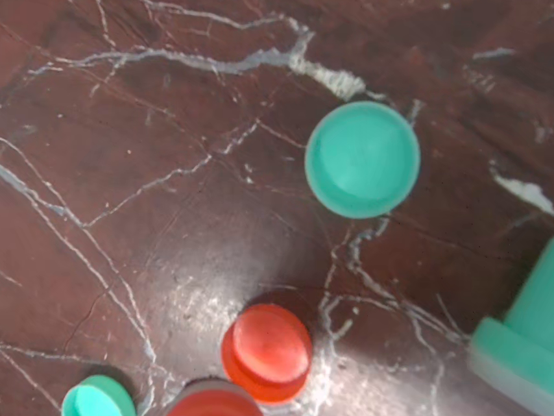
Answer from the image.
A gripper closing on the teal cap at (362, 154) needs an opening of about 2.7 cm.
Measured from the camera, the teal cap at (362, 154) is 11.1 cm away.
